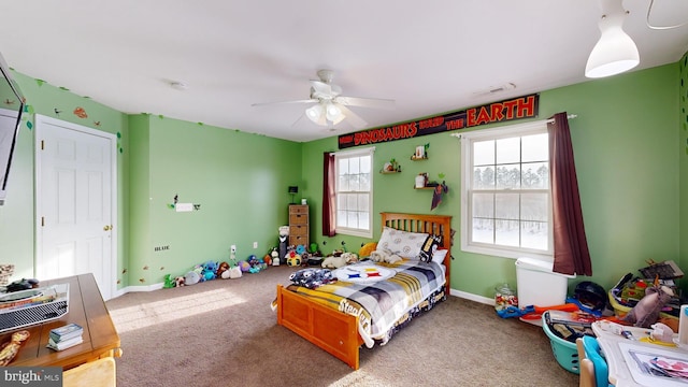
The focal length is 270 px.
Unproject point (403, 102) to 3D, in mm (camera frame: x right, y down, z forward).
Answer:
(734, -1118, 3291)

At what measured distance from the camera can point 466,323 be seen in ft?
9.25

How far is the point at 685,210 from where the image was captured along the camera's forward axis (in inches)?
86.4

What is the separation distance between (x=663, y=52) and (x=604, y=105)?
55 centimetres

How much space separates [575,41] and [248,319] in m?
3.80

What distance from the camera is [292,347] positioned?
7.74 ft

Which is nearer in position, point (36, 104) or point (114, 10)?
point (114, 10)

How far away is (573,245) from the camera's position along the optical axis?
262 cm

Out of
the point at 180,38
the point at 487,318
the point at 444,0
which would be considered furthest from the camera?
the point at 487,318

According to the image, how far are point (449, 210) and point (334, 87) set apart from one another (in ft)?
7.55

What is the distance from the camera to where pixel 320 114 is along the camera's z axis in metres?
2.42

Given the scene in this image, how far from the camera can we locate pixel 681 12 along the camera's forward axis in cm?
167

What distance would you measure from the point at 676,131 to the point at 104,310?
177 inches

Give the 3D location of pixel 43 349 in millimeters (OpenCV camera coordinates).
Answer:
(-1283, 668, 1142)

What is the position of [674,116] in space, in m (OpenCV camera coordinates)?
(2.86, -0.66, 2.31)

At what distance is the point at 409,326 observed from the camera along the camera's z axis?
2.76 m

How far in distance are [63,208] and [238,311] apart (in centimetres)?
225

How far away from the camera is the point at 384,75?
2549 mm

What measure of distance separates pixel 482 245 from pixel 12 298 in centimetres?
408

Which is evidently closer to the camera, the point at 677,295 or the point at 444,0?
the point at 444,0

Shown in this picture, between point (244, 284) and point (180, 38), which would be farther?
point (244, 284)

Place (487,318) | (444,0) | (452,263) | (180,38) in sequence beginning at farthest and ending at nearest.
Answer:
(452,263), (487,318), (180,38), (444,0)

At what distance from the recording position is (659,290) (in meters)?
1.93
